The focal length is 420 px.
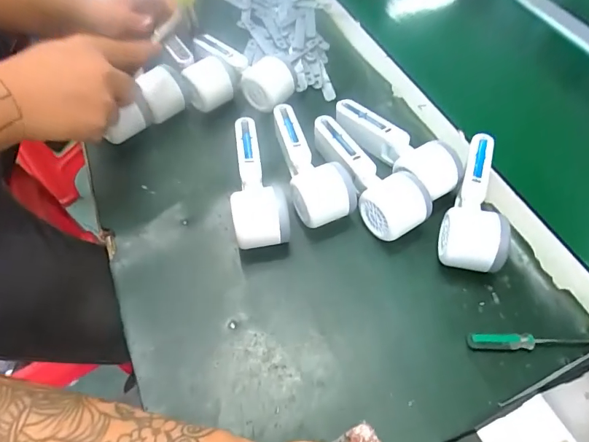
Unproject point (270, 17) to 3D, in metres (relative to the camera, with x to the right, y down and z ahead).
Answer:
(-0.039, -0.330, 0.689)

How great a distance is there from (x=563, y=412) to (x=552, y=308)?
150 mm

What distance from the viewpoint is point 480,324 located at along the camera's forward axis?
0.406 m

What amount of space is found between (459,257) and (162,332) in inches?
11.59

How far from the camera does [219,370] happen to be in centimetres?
37.6

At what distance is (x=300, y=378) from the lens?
0.370 m

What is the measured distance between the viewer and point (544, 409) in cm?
28.4

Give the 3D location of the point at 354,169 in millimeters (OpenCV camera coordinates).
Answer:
(65, -55, 457)

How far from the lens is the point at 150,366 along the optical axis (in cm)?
38.2

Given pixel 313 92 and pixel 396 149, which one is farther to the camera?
pixel 313 92

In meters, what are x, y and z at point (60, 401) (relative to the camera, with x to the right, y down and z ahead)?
(-0.164, 0.127, 0.297)

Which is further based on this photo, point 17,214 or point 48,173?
point 48,173

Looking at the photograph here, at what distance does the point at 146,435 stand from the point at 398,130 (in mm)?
388

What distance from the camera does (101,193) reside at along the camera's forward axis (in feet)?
1.583

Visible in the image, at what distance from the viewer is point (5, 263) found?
21.40 inches

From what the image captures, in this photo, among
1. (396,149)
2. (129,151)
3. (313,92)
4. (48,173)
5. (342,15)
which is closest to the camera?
(396,149)

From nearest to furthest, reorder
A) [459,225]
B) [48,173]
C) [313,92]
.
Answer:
1. [459,225]
2. [313,92]
3. [48,173]

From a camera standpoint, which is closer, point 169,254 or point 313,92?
point 169,254

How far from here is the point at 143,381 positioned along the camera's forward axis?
372mm

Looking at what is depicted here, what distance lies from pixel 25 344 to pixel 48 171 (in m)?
0.846

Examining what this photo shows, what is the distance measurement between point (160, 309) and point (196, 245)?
74 mm

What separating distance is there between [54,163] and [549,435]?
1.297m

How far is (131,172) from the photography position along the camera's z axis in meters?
0.501
